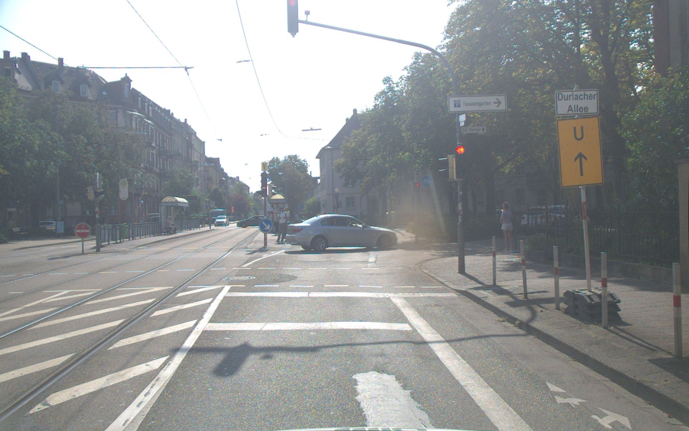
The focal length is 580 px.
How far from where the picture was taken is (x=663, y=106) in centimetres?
995

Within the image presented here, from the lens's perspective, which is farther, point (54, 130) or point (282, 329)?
point (54, 130)

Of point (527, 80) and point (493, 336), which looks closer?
point (493, 336)

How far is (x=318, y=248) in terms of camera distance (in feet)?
77.5

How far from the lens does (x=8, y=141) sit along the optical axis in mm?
40002

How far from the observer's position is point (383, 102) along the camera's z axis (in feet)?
116

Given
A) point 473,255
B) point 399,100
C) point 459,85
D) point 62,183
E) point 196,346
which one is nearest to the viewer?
point 196,346

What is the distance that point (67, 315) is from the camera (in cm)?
907

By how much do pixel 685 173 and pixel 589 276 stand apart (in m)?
3.13

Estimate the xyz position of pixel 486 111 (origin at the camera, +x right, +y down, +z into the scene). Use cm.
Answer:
(343, -241, 1453)

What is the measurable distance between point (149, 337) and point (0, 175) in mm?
33224

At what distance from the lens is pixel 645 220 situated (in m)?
11.6

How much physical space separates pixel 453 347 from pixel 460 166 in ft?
86.7

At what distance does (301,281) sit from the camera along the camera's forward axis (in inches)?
514

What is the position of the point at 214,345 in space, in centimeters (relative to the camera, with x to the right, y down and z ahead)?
(-161, 151, 688)

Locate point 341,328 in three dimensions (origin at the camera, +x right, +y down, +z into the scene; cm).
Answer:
(-12, 151, 791)

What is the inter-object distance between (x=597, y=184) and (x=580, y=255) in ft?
19.7

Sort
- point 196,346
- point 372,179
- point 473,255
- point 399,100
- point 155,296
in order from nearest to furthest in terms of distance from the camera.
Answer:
1. point 196,346
2. point 155,296
3. point 473,255
4. point 399,100
5. point 372,179

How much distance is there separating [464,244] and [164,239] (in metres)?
21.4

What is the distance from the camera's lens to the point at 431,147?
33270 mm

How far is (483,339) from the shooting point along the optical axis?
7.22 m

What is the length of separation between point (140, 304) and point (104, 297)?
1.68m

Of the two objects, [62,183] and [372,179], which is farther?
[372,179]
